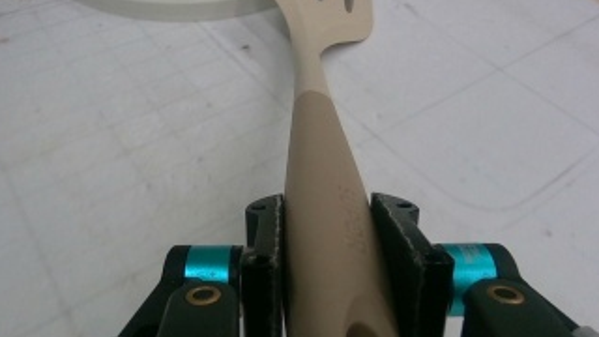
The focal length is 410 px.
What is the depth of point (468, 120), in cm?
21.0
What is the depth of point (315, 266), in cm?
8.2
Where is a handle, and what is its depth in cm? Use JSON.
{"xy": [339, 322], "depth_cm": 7.4}
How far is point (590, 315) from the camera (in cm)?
15.1
